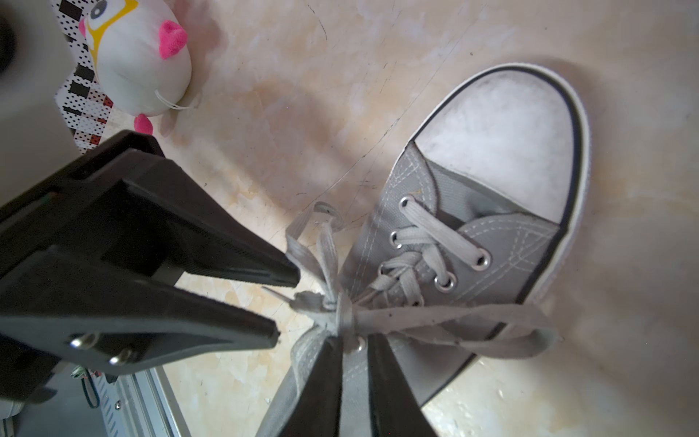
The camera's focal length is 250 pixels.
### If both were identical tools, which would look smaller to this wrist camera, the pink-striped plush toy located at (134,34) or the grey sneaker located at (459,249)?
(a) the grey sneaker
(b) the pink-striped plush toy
(b)

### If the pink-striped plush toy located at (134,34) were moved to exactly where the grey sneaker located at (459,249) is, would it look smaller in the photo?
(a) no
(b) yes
(a)

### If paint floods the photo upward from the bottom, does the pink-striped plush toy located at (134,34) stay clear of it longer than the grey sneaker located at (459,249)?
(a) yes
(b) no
(a)

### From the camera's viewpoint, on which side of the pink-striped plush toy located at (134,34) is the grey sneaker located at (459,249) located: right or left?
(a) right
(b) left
(a)

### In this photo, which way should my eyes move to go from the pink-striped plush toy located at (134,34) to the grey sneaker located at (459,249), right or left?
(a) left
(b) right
(b)

